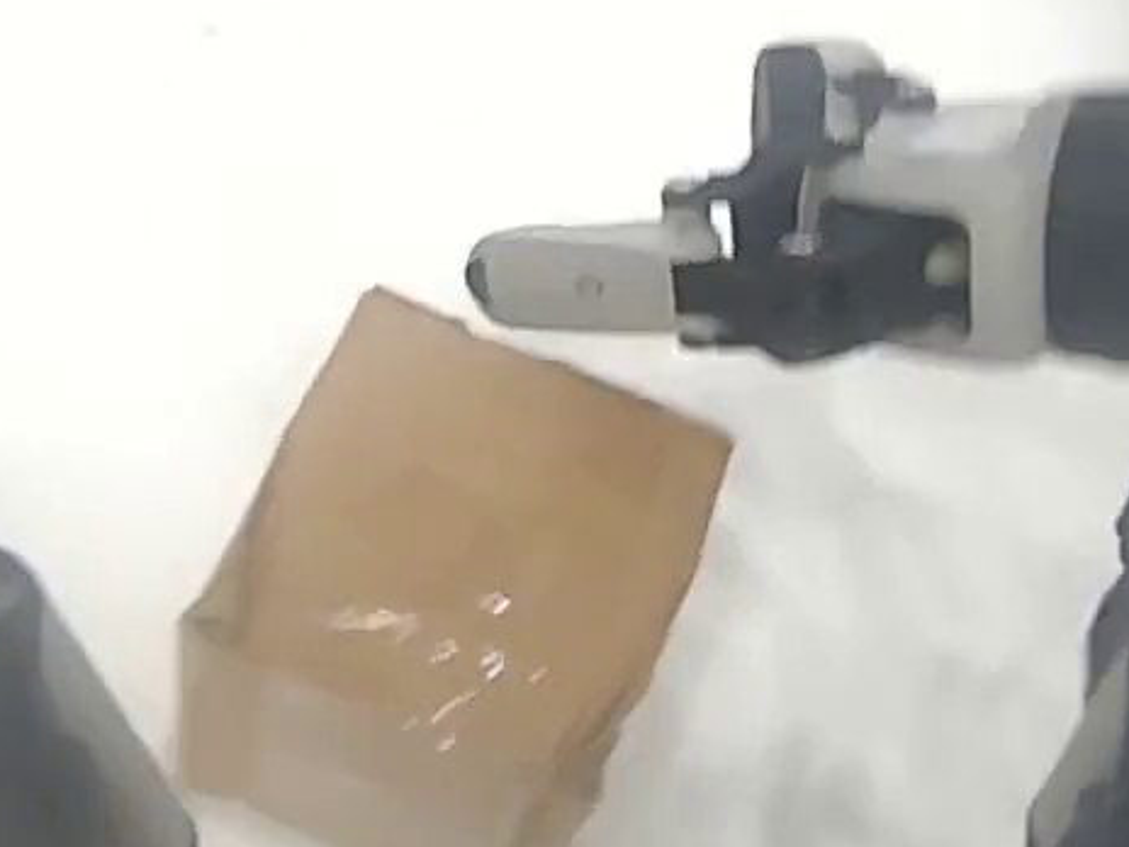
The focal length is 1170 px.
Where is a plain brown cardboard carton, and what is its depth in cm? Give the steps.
Pixel: (427, 626)
Opposite edges: (243, 518), (641, 690)
Apparent size = sqrt((641 - 243)**2 + (690 - 518)**2) = 434 px
True size ~ 7.2 cm
Distance = focal length * true size / apparent size = 1170 * 7.2 / 434 = 19.4 cm
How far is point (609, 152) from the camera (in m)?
0.407
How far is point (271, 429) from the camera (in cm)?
30.4
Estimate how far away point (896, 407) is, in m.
0.365
